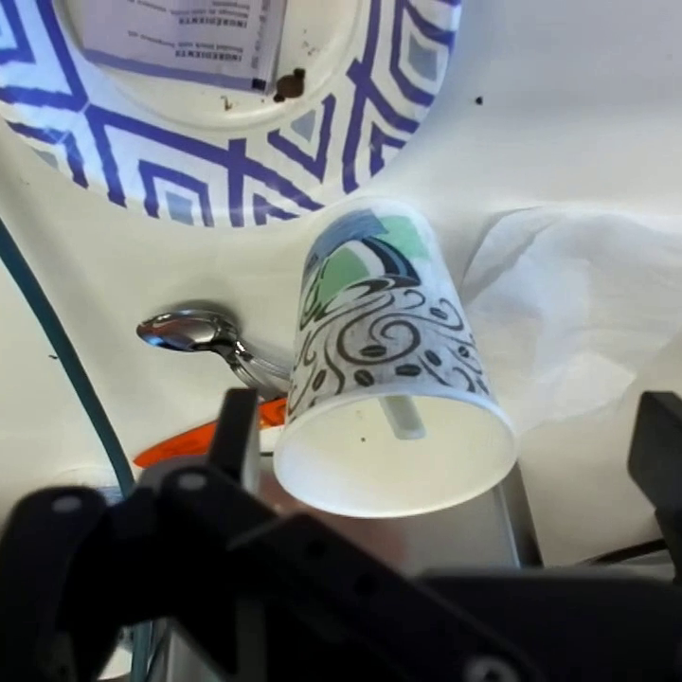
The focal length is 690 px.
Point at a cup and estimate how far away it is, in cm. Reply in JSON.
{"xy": [395, 446], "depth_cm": 27.0}
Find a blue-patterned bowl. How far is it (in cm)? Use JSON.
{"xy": [247, 167], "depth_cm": 26.4}
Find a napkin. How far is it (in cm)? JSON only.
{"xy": [588, 282], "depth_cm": 33.8}
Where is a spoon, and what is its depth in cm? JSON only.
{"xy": [192, 330], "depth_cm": 34.3}
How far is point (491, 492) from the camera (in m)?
0.455
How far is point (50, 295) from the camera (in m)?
0.341
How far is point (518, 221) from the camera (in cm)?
31.1
